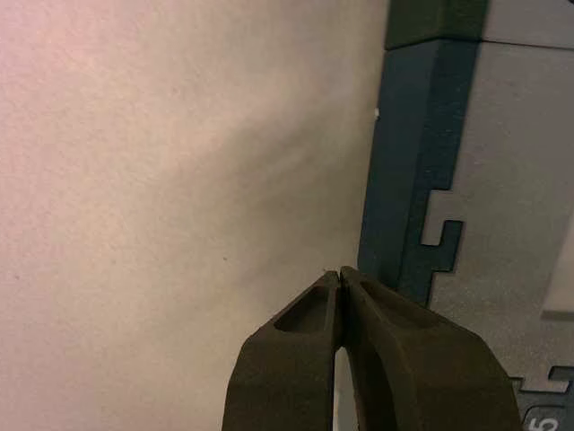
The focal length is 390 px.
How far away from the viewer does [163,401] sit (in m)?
0.218

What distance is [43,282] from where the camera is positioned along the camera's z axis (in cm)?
19.4

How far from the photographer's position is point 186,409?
0.721 ft

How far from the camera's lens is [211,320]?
19.8 cm

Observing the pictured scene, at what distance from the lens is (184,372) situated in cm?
21.1

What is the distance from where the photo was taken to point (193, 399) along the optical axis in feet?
0.710
